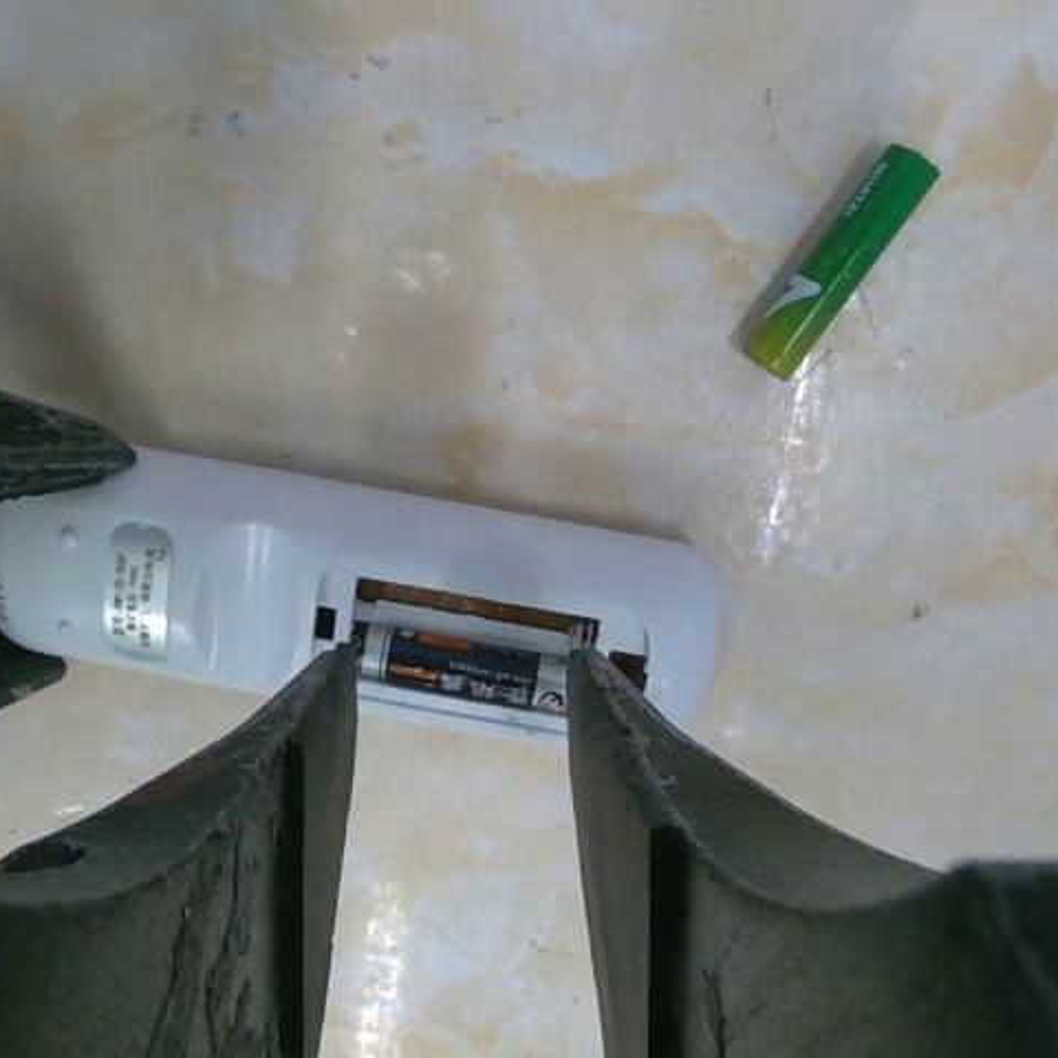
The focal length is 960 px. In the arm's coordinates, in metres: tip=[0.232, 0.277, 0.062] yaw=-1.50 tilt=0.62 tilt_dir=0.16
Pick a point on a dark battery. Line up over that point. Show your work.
Dark battery: at (435, 662)
Spot straight below the gripper: (472, 610)
Error right in the picture ≈ -0.007 m
Error up in the picture ≈ -0.010 m
Picture right, in the arm's axes = (cos(yaw), sin(yaw)) = (cos(-1.50), sin(-1.50)) = (0.071, -0.997)
Picture up, in the arm's axes = (-sin(yaw), cos(yaw)) = (0.997, 0.071)
Move = error right * picture right + error up * picture up = -0.007 * (0.071, -0.997) + (-0.010) * (0.997, 0.071) = (-0.010, 0.006) m
Target = tip + move = (0.232, 0.277) + (-0.010, 0.006) = (0.222, 0.283) m
Length of the move = sqrt((-0.010)^2 + 0.006^2) = 0.012 m
Lined up before moving (within 0.02 m)? 0.012 < 0.02, so yes
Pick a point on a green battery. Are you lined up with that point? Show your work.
Green battery: at (891, 192)
Spot straight below the gripper: (472, 610)
Error right in the picture ≈ 0.070 m
Error up in the picture ≈ 0.074 m
Picture right, in the arm's axes = (cos(yaw), sin(yaw)) = (cos(-1.50), sin(-1.50)) = (0.071, -0.997)
Picture up, in the arm's axes = (-sin(yaw), cos(yaw)) = (0.997, 0.071)
Move = error right * picture right + error up * picture up = 0.070 * (0.071, -0.997) + 0.074 * (0.997, 0.071) = (0.079, -0.065) m
Target = tip + move = (0.232, 0.277) + (0.079, -0.065) = (0.311, 0.212) m
Length of the move = sqrt(0.079^2 + (-0.065)^2) = 0.102 m
Lined up (within 0.02 m)? 0.102 >= 0.02, so no
